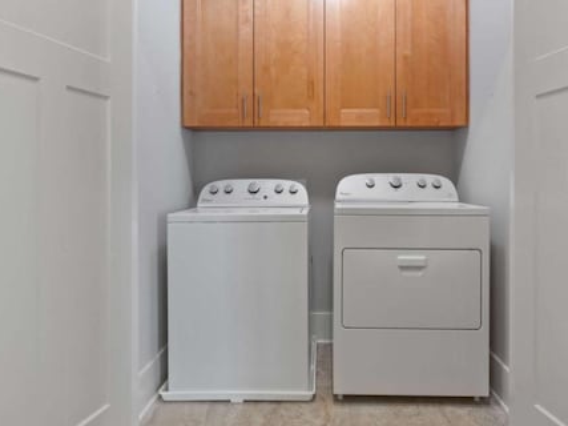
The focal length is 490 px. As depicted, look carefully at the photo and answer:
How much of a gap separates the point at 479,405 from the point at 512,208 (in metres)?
0.99

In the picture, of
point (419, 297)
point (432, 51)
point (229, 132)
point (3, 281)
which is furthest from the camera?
point (229, 132)

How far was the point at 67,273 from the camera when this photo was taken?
4.21 ft

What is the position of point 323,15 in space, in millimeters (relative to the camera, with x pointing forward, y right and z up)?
(2466, 206, 1017)

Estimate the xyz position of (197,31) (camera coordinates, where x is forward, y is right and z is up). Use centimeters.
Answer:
(253, -44, 94)

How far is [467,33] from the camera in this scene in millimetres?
2408

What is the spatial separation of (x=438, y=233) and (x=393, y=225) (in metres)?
0.19

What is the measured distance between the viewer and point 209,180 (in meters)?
2.93

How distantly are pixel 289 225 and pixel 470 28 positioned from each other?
54.4 inches

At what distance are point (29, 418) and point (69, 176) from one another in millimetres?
563

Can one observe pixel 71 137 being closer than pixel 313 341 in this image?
Yes

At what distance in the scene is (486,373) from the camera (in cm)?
204

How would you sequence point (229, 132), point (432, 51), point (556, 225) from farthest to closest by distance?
point (229, 132), point (432, 51), point (556, 225)

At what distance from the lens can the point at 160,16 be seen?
2.26 meters

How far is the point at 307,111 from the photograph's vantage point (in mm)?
2521

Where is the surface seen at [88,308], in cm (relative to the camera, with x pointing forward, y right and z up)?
(138, -52, -25)

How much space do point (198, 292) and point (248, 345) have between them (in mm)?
313

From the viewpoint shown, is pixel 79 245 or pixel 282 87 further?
pixel 282 87

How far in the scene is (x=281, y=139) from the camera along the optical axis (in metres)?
2.89

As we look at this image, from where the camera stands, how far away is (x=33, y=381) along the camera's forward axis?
1182mm

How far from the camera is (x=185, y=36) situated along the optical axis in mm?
2539

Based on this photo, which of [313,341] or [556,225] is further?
[313,341]

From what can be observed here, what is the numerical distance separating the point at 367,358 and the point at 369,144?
1278mm
